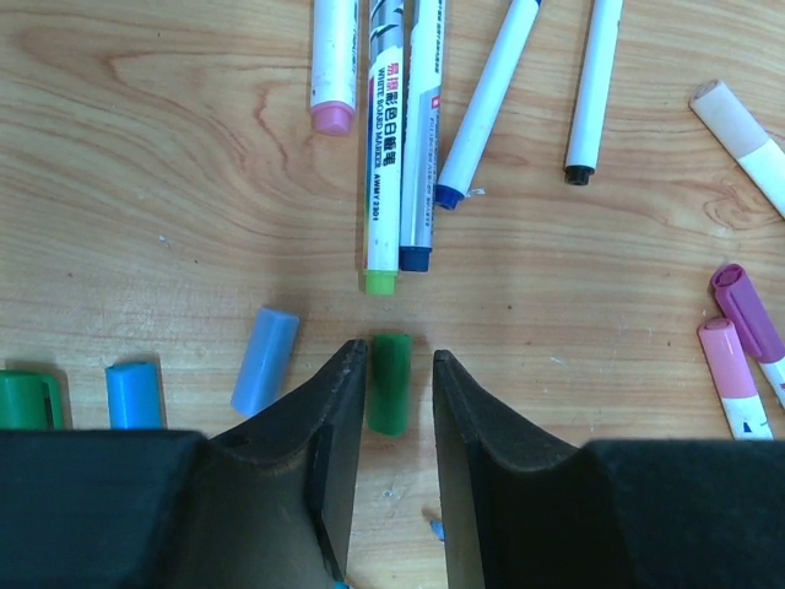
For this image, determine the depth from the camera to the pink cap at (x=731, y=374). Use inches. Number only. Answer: 7.2
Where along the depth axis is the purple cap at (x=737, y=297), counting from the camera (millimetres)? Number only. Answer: 180
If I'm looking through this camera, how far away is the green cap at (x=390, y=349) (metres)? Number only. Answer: 0.149
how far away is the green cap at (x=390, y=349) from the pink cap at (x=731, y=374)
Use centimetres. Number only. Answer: 13.6
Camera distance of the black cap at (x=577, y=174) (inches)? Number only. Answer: 6.4
